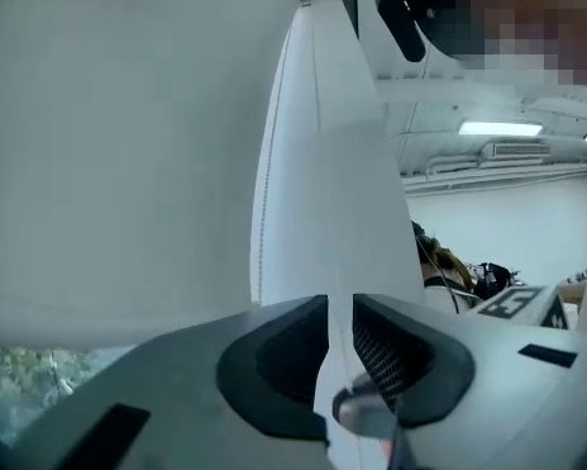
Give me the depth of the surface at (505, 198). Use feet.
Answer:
6.1
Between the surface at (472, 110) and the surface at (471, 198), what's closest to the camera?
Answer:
surface at (472, 110)
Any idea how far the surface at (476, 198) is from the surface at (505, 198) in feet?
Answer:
2.0
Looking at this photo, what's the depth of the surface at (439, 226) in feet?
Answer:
7.3
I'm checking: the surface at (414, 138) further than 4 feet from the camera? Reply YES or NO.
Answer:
YES
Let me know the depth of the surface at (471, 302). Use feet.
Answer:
1.5
